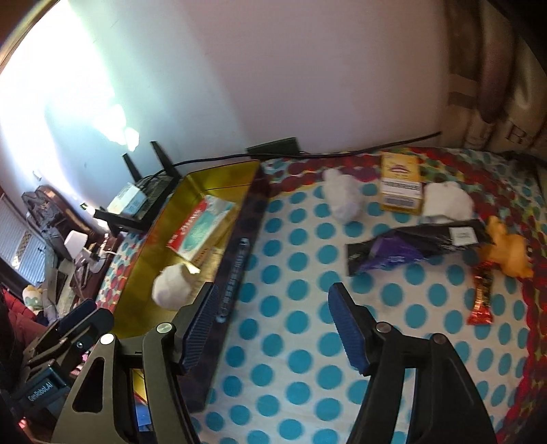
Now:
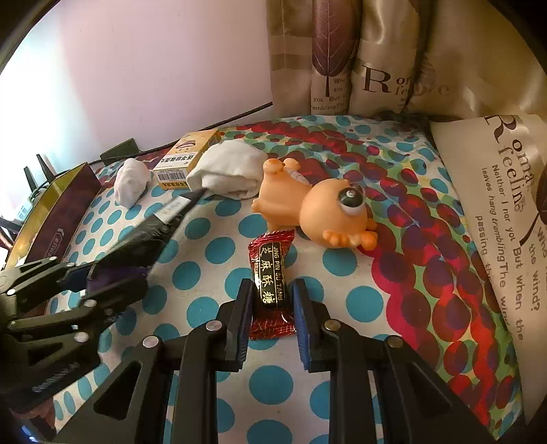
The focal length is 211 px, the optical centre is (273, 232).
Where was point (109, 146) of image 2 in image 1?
[260, 142]
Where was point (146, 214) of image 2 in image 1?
[374, 234]
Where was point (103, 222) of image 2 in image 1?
[308, 234]
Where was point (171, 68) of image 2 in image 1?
[354, 76]
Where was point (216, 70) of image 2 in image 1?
[398, 91]
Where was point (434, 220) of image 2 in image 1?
[543, 258]
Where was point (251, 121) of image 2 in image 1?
[421, 145]
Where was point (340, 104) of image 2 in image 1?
[484, 142]
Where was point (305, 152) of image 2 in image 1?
[482, 195]
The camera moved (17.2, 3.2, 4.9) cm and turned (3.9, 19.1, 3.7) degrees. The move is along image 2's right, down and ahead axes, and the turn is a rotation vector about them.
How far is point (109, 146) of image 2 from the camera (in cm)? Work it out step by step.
Same point in image 1: (260, 142)
Lens distortion: too large to triangulate
Depth by eye ≈ 29.5 cm
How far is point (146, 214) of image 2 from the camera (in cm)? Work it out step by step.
Same point in image 1: (374, 234)
Lens distortion: too large to triangulate
Depth by eye ≈ 19.3 cm
